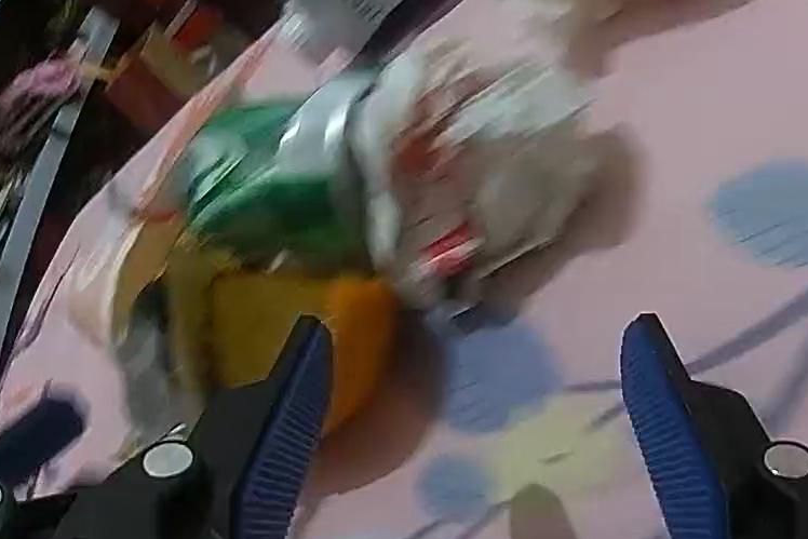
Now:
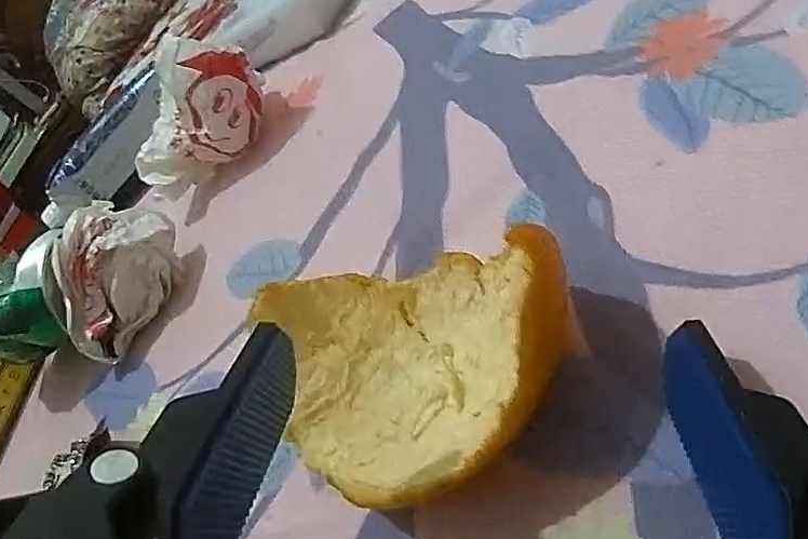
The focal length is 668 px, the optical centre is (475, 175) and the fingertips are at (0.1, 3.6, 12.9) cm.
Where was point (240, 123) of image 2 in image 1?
out of view
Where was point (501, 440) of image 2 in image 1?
out of view
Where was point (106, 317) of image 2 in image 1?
[465, 239]
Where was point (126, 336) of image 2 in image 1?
[491, 270]
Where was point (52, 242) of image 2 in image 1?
[353, 100]
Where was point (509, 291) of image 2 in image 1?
out of view
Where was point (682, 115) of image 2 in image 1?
out of view
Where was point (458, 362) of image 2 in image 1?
out of view
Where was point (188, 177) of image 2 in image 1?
[579, 11]
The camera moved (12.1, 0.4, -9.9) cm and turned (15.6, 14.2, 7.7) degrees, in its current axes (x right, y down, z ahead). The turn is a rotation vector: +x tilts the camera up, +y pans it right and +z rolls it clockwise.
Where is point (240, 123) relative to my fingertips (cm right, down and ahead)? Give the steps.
Same point in image 1: out of view, so can't triangulate
Depth by eye ≈ 29.7 cm
Right of the camera ≈ -11.0 cm
Down from the camera ≈ -2.4 cm
From the fingertips = (right, down, depth) - fingertips = (-11.0, -2.4, 29.7) - (0.1, 3.6, 12.9) = (-11.1, -6.0, 16.8) cm
Is that point where the fingertips would close? no
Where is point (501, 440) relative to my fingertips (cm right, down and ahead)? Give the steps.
Same point in image 1: out of view, so can't triangulate
Depth by eye ≈ 12.0 cm
Right of the camera ≈ 0.5 cm
Down from the camera ≈ 5.0 cm
From the fingertips = (right, down, depth) - fingertips = (0.5, 5.0, 12.0) - (0.1, 3.6, 12.9) = (0.4, 1.4, -0.9) cm
Is that point where the fingertips would close? maybe
